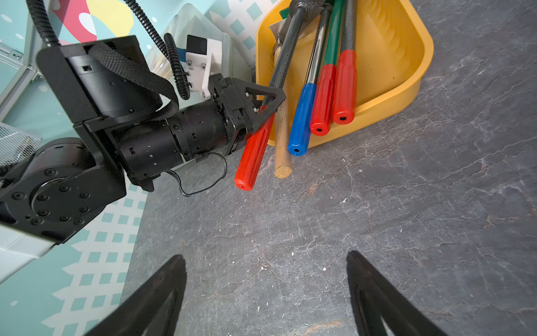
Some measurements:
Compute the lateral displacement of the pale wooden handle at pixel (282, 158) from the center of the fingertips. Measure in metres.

It comes to 0.022 metres to the right.

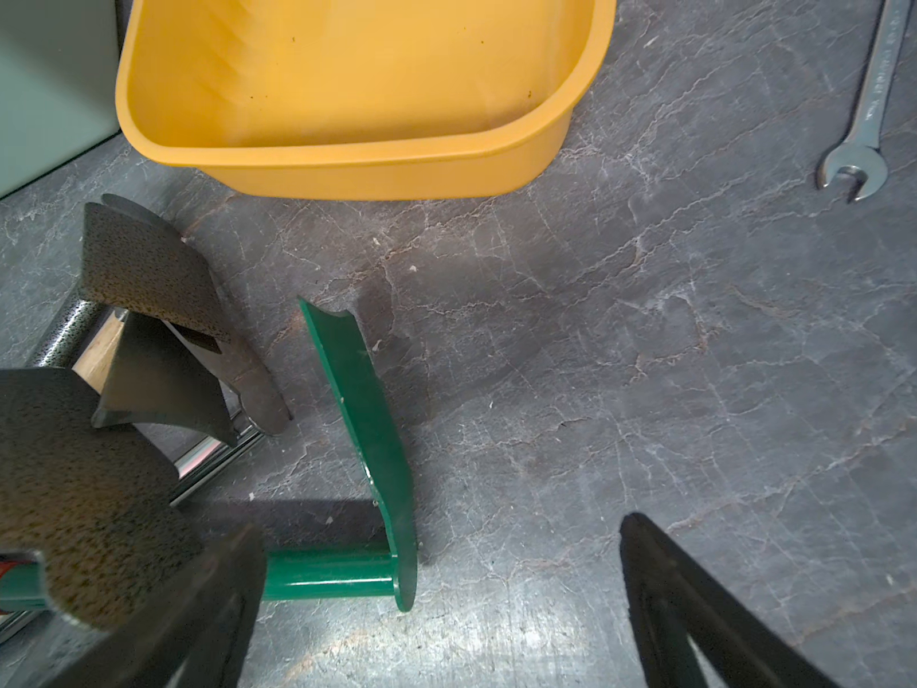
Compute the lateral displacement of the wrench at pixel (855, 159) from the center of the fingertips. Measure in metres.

It comes to 0.191 metres to the right.

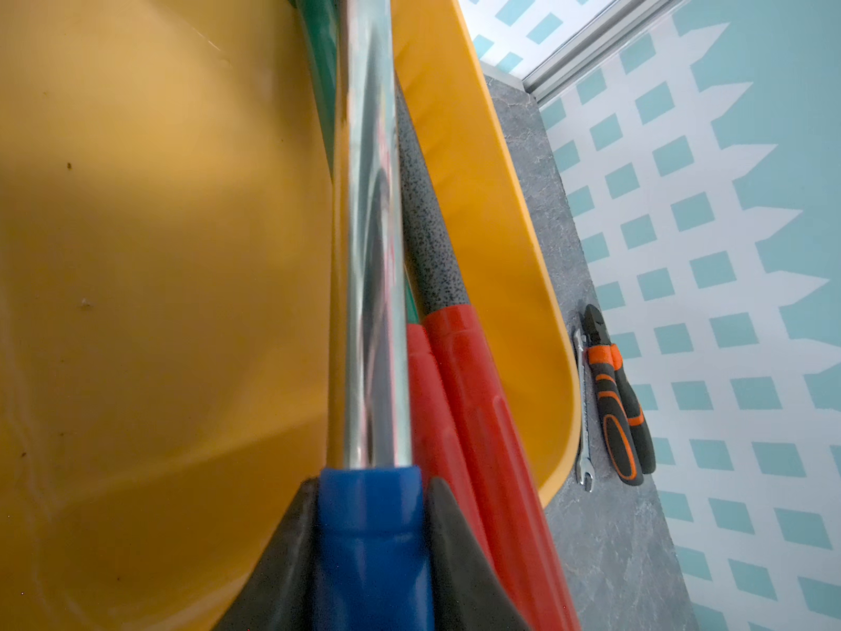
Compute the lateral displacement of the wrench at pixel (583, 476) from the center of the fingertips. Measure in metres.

It comes to 0.180 metres to the right.

